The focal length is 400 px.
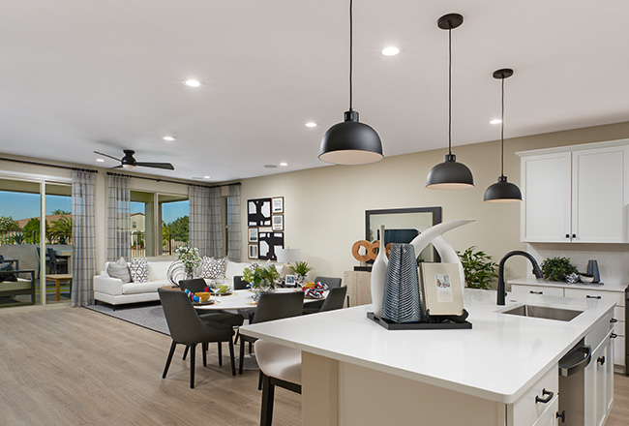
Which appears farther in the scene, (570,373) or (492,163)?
(492,163)

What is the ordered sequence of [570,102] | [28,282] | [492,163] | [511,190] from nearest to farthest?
1. [511,190]
2. [570,102]
3. [492,163]
4. [28,282]

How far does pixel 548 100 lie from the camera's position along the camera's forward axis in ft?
12.8

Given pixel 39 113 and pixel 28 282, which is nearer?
pixel 39 113

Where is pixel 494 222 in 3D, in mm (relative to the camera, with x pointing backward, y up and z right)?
(-5574, -127, 2471)

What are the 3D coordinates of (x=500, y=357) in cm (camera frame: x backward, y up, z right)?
(-144, -52, 66)

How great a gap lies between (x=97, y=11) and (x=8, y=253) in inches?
245

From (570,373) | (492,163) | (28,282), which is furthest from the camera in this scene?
(28,282)

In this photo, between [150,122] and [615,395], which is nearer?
[615,395]

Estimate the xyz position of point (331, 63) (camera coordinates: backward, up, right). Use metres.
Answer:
(-3.09, 1.14, 0.13)

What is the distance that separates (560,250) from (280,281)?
141 inches

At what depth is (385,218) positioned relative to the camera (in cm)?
673

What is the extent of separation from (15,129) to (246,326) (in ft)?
15.8

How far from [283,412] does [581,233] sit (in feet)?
12.1

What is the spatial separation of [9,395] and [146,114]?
2.87 m

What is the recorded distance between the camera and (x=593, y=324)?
207cm

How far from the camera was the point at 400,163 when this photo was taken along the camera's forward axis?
6594mm

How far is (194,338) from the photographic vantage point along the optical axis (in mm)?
3588

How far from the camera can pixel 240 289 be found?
5.43m

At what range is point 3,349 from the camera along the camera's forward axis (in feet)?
15.4

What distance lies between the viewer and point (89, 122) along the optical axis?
468 cm

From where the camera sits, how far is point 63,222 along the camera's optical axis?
7.39 metres

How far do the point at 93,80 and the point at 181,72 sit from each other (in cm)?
83
